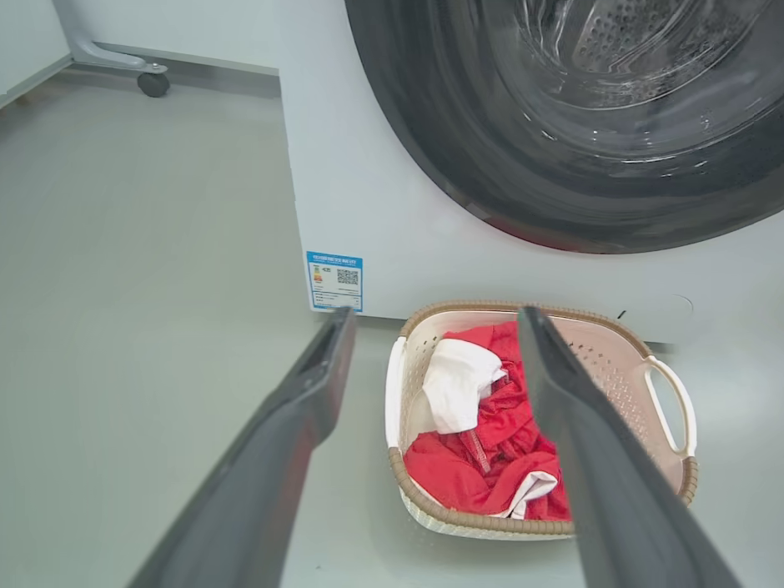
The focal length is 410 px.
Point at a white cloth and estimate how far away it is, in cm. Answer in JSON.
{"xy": [464, 369], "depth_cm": 43.8}
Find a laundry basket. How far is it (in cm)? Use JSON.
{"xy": [613, 353], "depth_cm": 50.6}
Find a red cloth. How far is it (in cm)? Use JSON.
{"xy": [469, 465], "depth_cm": 44.0}
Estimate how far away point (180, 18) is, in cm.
93.5
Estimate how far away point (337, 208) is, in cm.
45.7
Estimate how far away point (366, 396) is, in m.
0.56
